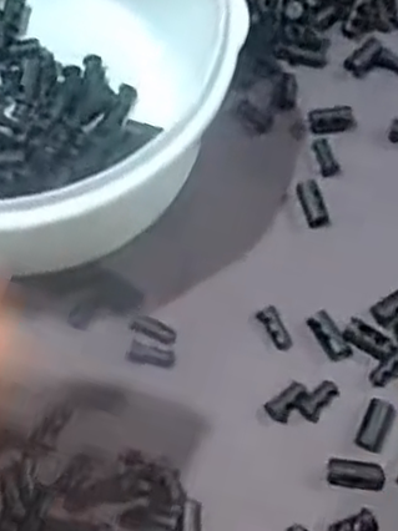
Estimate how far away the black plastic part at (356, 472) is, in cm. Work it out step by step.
Edges: (326, 470), (385, 479)
True span ≈ 2.1 cm
Span in pixels = √((385 - 326)² + (479 - 470)²) = 60 px
Focal length ≈ 850 px
Depth = focal length × true span / span in pixels = 850 × 2.1 / 60 = 29.8 cm
